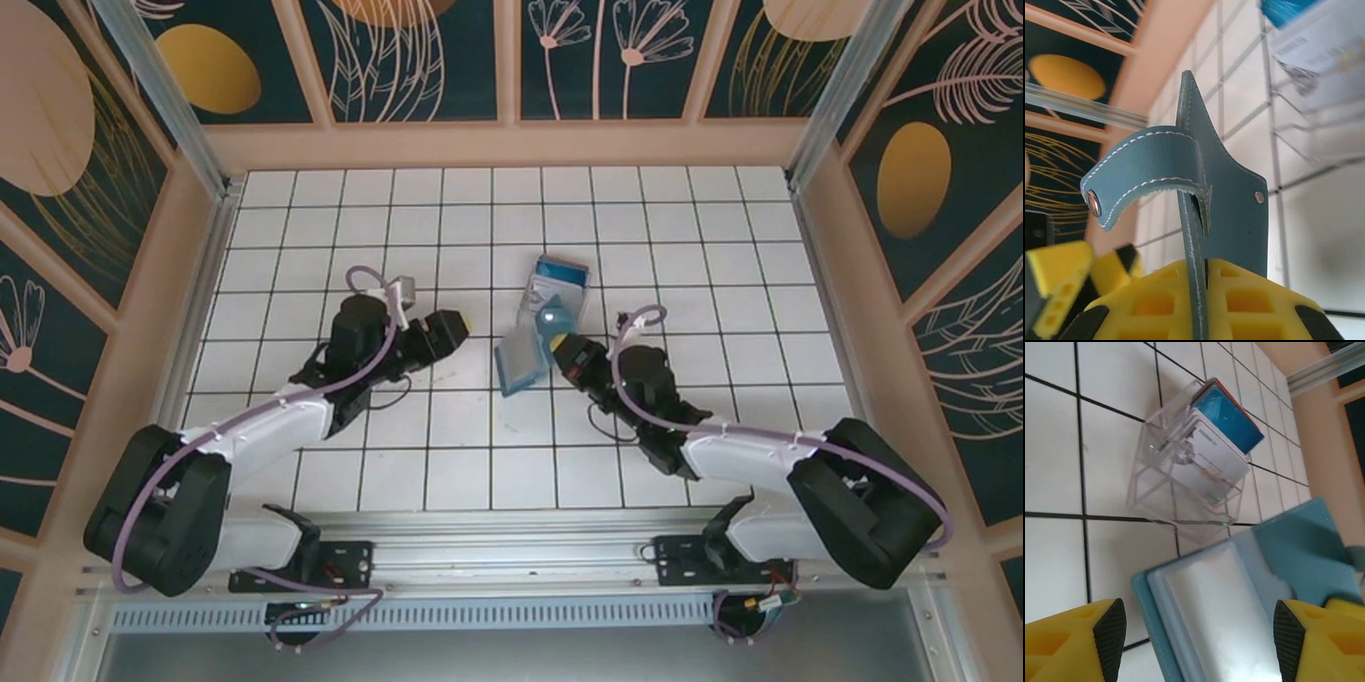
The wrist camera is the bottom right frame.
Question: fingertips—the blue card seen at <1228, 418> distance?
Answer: 8.6 inches.

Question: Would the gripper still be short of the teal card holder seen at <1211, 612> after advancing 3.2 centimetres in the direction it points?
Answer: yes

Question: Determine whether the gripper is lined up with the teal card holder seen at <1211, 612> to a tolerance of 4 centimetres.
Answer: no

